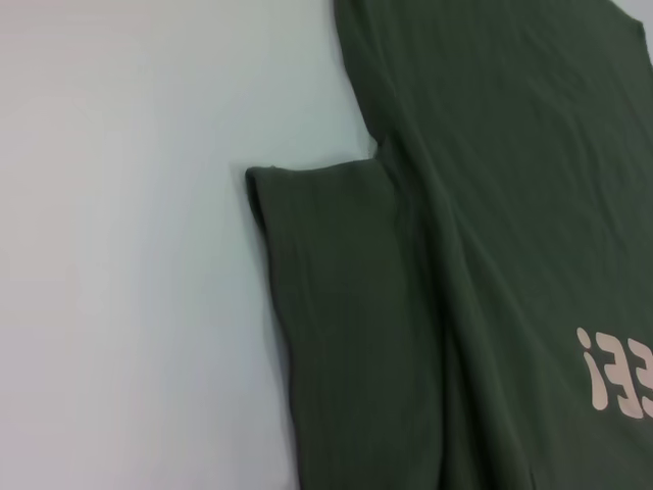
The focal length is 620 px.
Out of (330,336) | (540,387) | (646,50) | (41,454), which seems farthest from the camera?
(646,50)

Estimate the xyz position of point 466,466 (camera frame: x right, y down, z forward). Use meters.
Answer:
(0.062, 0.092, 0.266)

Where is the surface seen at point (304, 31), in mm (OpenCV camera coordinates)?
(-8, -113, 324)

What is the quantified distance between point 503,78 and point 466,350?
9.91 inches

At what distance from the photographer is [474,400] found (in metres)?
0.278

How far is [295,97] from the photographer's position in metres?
0.297

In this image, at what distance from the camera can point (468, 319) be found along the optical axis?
29.3 centimetres

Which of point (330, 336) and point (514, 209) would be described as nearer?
point (330, 336)

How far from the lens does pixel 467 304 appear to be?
296mm

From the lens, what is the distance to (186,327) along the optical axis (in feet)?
0.688

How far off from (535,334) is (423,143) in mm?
119

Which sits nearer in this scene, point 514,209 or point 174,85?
point 174,85

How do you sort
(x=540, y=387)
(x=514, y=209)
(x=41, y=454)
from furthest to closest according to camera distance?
(x=514, y=209) → (x=540, y=387) → (x=41, y=454)

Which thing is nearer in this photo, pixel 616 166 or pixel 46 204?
pixel 46 204

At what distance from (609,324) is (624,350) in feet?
0.062

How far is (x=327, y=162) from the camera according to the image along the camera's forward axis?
0.292m

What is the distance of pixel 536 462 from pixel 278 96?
208 mm

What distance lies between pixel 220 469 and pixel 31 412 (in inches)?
2.35

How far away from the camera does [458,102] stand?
39.7 cm

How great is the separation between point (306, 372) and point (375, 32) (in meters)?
0.221

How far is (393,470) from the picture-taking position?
9.49 inches

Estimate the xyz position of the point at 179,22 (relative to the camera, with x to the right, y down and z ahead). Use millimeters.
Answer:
(-60, -96, 267)

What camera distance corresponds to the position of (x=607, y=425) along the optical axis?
0.347 metres
